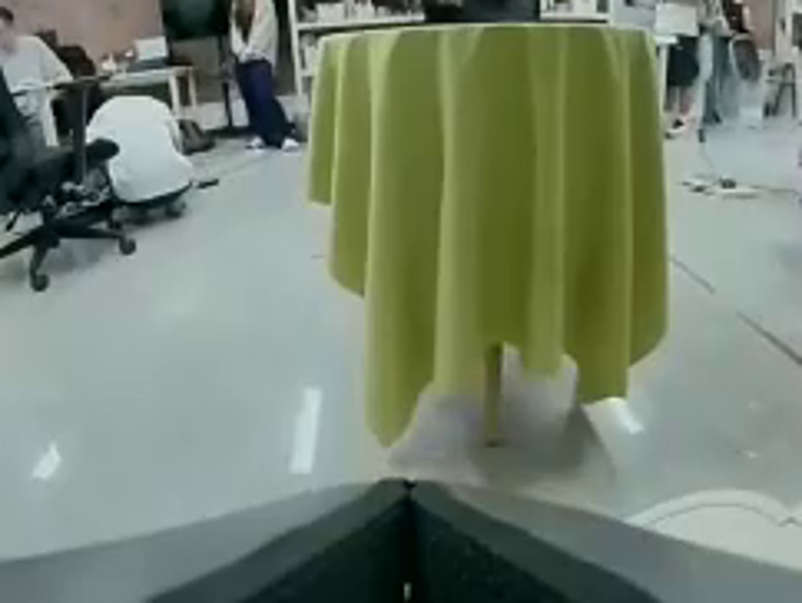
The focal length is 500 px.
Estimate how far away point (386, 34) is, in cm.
67.5
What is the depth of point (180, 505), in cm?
77.8
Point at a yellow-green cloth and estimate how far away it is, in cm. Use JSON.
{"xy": [495, 190], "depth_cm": 68.0}
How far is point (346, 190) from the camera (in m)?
0.80
